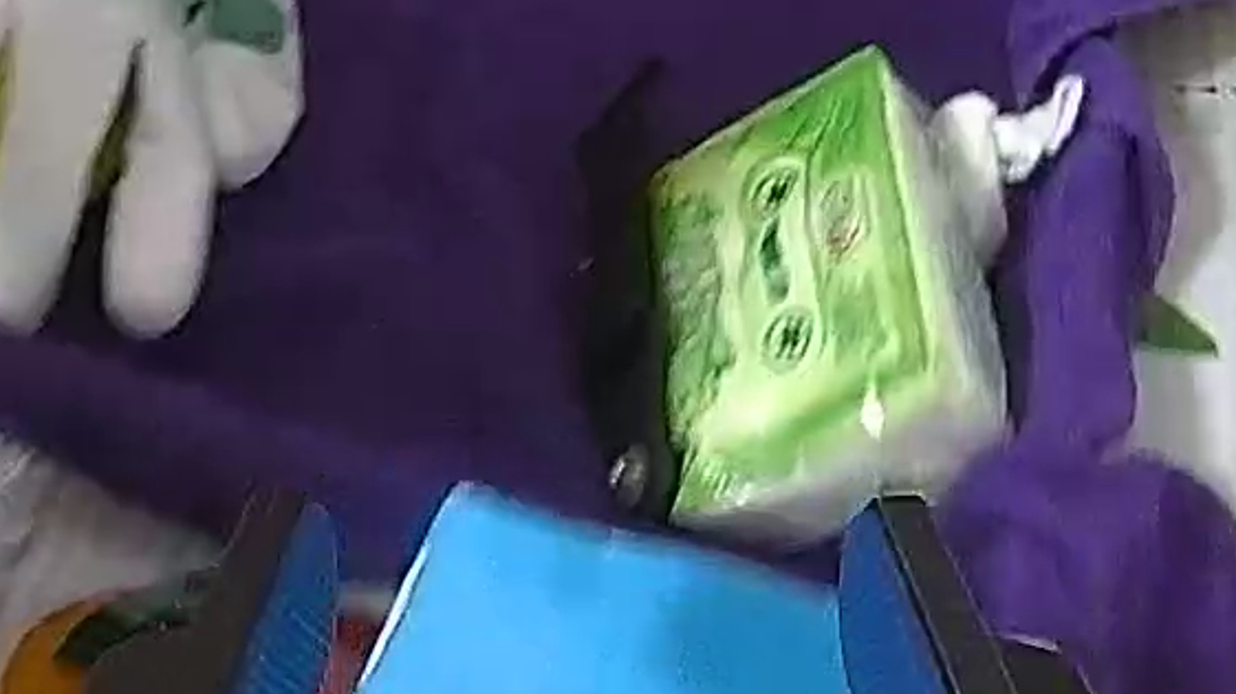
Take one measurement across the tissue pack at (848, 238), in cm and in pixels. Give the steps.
Real size ≈ 8.6 cm
Opposite edges: (799, 543), (879, 51)
Size in pixels = √((879 - 799)² + (543 - 51)²) = 498 px
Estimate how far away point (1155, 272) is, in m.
0.241
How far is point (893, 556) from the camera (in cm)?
10.6
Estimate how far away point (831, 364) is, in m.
0.204
